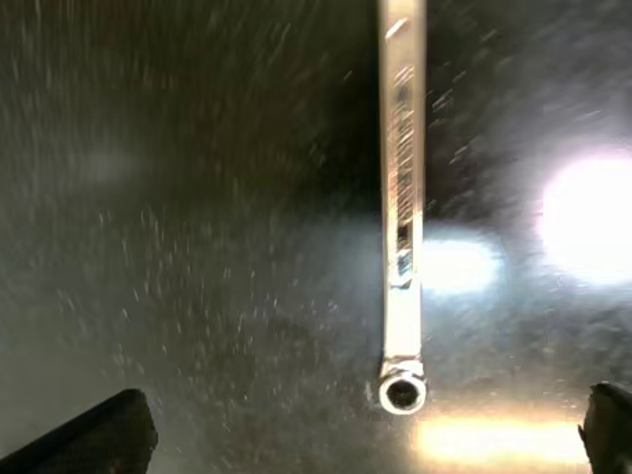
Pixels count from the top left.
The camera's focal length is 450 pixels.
Question: If only the gripper can be moved, which way, right or left, should it go in the camera image to line up with the bright lamp glare?
Answer: right

Question: If a crop mistakenly cut the bright lamp glare out of the photo, which half was removed, right or left?
Answer: right

